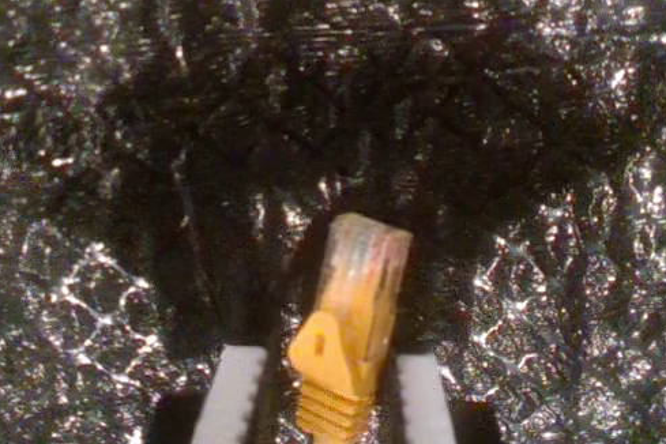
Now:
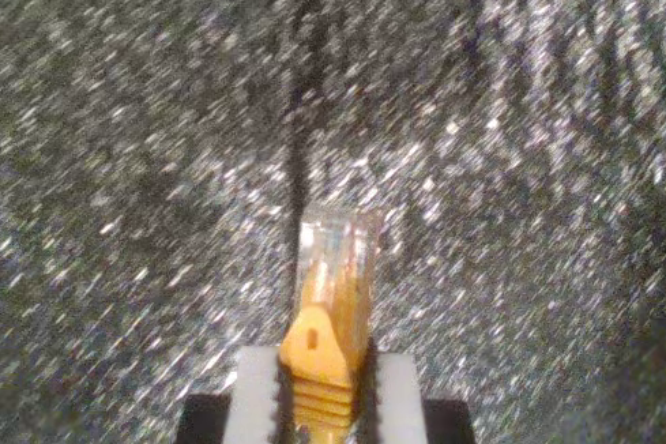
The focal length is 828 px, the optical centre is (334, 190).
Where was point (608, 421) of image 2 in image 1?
out of view
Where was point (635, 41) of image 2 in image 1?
out of view
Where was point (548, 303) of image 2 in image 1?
out of view
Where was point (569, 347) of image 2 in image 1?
out of view
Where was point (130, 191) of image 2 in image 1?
out of view
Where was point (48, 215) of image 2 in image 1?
out of view
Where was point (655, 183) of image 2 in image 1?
out of view
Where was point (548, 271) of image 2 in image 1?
out of view
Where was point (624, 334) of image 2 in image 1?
out of view
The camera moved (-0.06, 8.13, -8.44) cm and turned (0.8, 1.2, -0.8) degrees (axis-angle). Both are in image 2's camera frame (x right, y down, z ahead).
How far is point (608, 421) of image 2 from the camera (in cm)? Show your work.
Match in image 1: out of view, so can't triangulate
Depth ≈ 28.2 cm
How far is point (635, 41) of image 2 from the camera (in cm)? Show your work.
Match in image 1: out of view, so can't triangulate
Depth ≈ 23.6 cm
